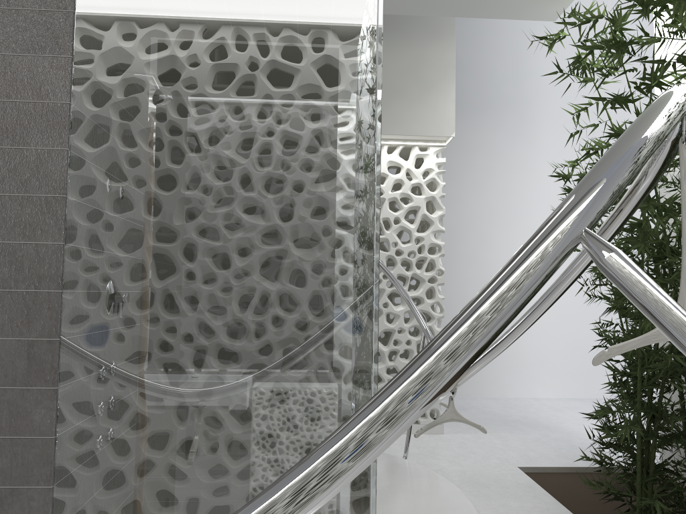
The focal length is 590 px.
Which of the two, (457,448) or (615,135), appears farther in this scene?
(457,448)

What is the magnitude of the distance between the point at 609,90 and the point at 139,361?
9.15m

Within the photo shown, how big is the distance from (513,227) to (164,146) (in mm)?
7759

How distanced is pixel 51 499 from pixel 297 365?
758 mm

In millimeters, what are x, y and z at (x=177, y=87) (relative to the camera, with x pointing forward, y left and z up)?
(1703, 473, 487)

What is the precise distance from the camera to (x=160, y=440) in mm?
1642

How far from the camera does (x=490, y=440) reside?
6.12m

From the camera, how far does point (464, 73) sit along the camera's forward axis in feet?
29.3

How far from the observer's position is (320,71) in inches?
68.0

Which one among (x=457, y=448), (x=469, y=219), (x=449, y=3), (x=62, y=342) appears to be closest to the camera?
(x=62, y=342)

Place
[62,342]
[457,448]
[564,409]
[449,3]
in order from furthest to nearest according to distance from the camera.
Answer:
[564,409], [457,448], [449,3], [62,342]

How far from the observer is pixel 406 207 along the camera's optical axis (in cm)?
645

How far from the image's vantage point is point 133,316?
166cm

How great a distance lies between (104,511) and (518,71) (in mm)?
8785

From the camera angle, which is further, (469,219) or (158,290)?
(469,219)

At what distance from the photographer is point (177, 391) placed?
1653 mm

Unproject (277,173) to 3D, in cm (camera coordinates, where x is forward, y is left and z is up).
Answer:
(170, 19, 24)

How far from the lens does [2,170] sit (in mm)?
1659

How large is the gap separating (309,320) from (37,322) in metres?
0.75

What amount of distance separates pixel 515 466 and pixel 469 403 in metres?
2.94

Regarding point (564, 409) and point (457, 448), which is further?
point (564, 409)

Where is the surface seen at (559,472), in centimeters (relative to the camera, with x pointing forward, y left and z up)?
(518, -189, -189)

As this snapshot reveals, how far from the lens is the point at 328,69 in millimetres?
1730
